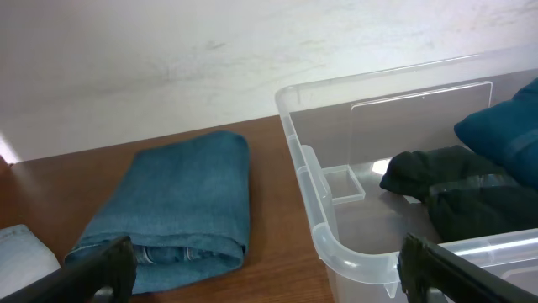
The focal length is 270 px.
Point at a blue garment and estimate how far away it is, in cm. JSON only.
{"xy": [176, 206], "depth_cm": 31.8}
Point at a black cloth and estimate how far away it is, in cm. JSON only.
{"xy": [479, 203], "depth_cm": 26.0}
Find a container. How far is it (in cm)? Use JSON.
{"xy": [359, 118], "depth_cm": 37.3}
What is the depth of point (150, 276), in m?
0.276
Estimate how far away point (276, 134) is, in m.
0.548
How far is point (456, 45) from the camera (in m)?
0.585
